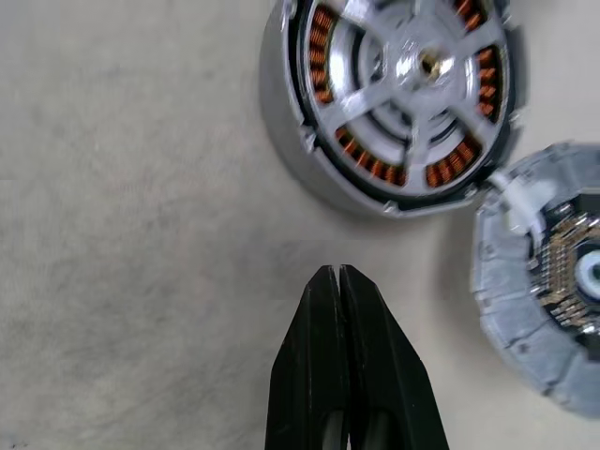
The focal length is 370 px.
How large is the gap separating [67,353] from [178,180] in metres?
0.06

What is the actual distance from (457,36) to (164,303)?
131 mm

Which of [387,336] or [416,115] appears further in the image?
[416,115]

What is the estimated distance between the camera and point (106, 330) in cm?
10.4

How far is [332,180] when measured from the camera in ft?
0.38

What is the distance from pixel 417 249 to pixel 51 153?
128mm

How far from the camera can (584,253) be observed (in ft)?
0.43

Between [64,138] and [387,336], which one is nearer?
[387,336]

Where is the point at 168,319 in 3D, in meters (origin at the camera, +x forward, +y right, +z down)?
(0.111, -0.038, 0.029)

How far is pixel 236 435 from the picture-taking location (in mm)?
116

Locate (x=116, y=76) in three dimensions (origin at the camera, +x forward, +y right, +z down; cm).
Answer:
(10.8, -5.3, -4.4)

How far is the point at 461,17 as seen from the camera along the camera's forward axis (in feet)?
0.41

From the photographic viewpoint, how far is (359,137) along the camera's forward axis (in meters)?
0.12

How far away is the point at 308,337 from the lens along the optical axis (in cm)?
7.0

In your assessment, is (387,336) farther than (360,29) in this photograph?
No

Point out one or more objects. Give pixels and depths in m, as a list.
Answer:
- spoked rotor (412, 67): 0.120 m

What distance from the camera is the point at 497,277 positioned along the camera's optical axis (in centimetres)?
12.3
